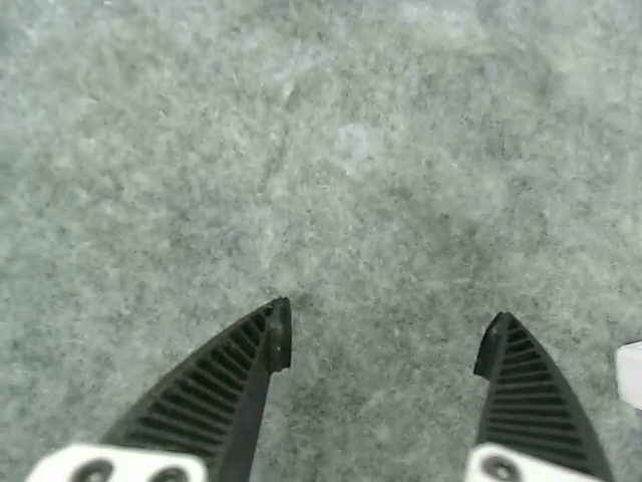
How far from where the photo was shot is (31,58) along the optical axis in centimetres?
12.4

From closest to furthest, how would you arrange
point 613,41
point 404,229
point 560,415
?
point 560,415, point 404,229, point 613,41

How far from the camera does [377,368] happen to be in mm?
144

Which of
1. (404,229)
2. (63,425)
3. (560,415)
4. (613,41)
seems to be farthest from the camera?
(613,41)

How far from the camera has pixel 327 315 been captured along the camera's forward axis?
0.463 ft

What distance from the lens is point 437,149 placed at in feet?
0.506

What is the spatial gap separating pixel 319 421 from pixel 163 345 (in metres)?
0.052

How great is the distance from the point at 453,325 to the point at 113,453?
4.34 inches

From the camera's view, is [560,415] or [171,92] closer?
[560,415]

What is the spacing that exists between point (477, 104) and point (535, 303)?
7.3cm

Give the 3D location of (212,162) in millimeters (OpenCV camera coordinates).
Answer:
(-35, -24, 135)

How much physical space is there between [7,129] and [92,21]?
0.038 metres

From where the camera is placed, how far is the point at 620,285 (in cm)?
16.9

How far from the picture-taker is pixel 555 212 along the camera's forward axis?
16.4 centimetres

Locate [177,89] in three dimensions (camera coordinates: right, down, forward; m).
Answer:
(-0.045, -0.045, 0.134)

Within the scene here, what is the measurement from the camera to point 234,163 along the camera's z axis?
137 mm

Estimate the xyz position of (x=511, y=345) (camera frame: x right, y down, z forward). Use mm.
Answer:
(45, 26, 114)

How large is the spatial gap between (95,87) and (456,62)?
0.115m

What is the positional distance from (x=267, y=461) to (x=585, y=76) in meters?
0.175

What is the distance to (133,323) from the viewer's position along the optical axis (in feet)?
0.416

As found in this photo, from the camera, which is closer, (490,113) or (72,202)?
(72,202)

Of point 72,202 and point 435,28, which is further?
point 435,28

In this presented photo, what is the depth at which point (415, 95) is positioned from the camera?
0.503ft
